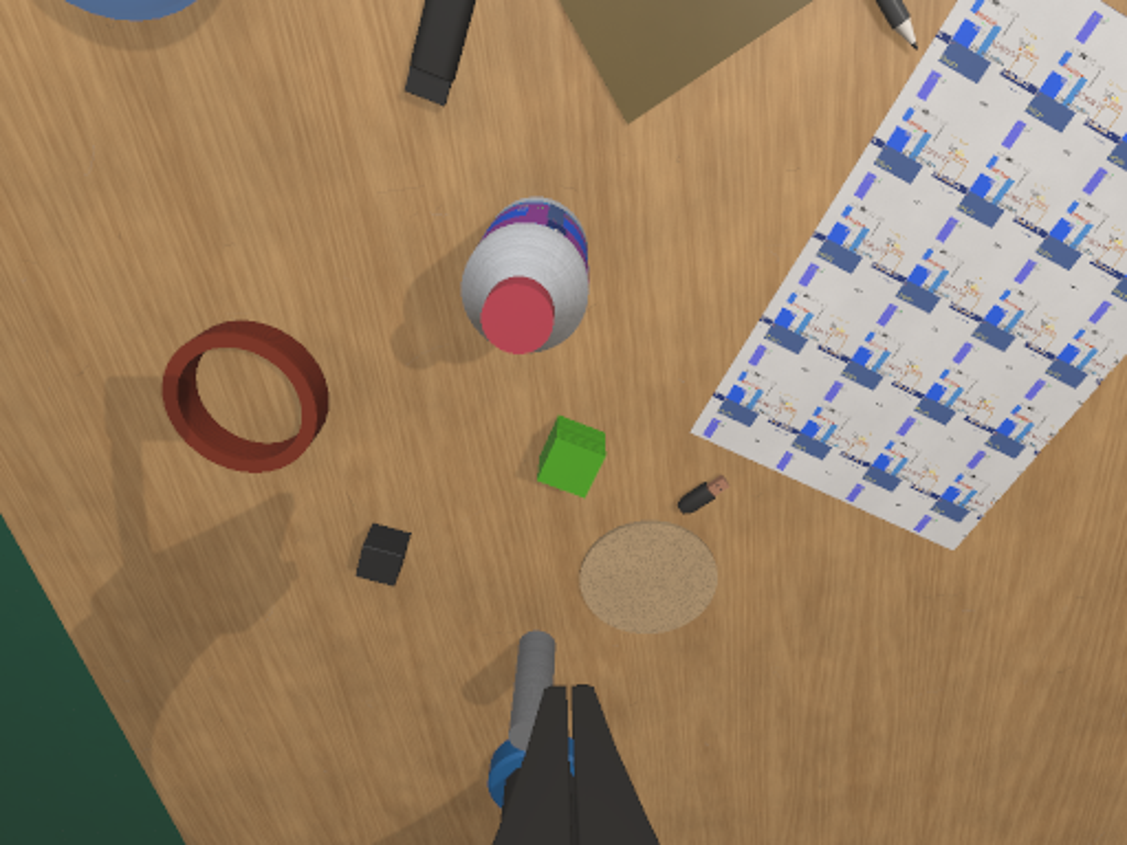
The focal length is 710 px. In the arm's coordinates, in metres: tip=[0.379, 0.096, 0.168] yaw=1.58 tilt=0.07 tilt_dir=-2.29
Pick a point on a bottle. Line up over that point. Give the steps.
Bottle: pixel (529, 278)
Spot straight below the gripper: (579, 313)
Gap right in the picture: about -0.021 m
Gap up in the picture: about 0.023 m
Picture right, in the arm's axes = (cos(yaw), sin(yaw)) = (cos(1.58), sin(1.58)) = (-0.009, 1.000)
Picture up, in the arm's axes = (-sin(yaw), cos(yaw)) = (-1.000, -0.009)
Move = gap right * picture right + gap up * picture up = -0.021 * (-0.009, 1.000) + 0.023 * (-1.000, -0.009) = (-0.023, -0.021) m
New position = tip + move = (0.379, 0.096) + (-0.023, -0.021) = (0.356, 0.075) m
Distance to move = sqrt((-0.023)^2 + (-0.021)^2) = 0.031 m
Lined up already (within 0.02 m)? 0.031 >= 0.02, so no
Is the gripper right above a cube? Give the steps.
Cube: pixel (571, 456)
Spot straight below the gripper: (579, 313)
Gap right in the picture: about -0.008 m
Gap up in the picture: about -0.110 m
Picture right, in the arm's axes = (cos(yaw), sin(yaw)) = (cos(1.58), sin(1.58)) = (-0.009, 1.000)
Picture up, in the arm's axes = (-sin(yaw), cos(yaw)) = (-1.000, -0.009)
Move = gap right * picture right + gap up * picture up = -0.008 * (-0.009, 1.000) + (-0.110) * (-1.000, -0.009) = (0.110, -0.007) m
New position = tip + move = (0.379, 0.096) + (0.110, -0.007) = (0.489, 0.089) m
Distance to move = sqrt(0.110^2 + (-0.007)^2) = 0.110 m
Lined up (within 0.02 m)? 0.110 >= 0.02, so no
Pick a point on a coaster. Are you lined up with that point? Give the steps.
Coaster: pixel (648, 577)
Spot straight below the gripper: (579, 313)
Gap right in the picture: about 0.044 m
Gap up in the picture: about -0.224 m
Picture right, in the arm's axes = (cos(yaw), sin(yaw)) = (cos(1.58), sin(1.58)) = (-0.009, 1.000)
Picture up, in the arm's axes = (-sin(yaw), cos(yaw)) = (-1.000, -0.009)
Move = gap right * picture right + gap up * picture up = 0.044 * (-0.009, 1.000) + (-0.224) * (-1.000, -0.009) = (0.224, 0.046) m
New position = tip + move = (0.379, 0.096) + (0.224, 0.046) = (0.603, 0.142) m
Distance to move = sqrt(0.224^2 + 0.046^2) = 0.229 m
Lined up (within 0.02 m)? 0.229 >= 0.02, so no
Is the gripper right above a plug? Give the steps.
Plug: pixel (439, 49)
Spot straight below the gripper: (579, 313)
Gap right in the picture: about -0.069 m
Gap up in the picture: about 0.113 m
Picture right, in the arm's axes = (cos(yaw), sin(yaw)) = (cos(1.58), sin(1.58)) = (-0.009, 1.000)
Picture up, in the arm's axes = (-sin(yaw), cos(yaw)) = (-1.000, -0.009)
Move = gap right * picture right + gap up * picture up = -0.069 * (-0.009, 1.000) + 0.113 * (-1.000, -0.009) = (-0.112, -0.070) m
New position = tip + move = (0.379, 0.096) + (-0.112, -0.070) = (0.267, 0.026) m
Distance to move = sqrt((-0.112)^2 + (-0.070)^2) = 0.132 m
Lined up (within 0.02 m)? 0.132 >= 0.02, so no
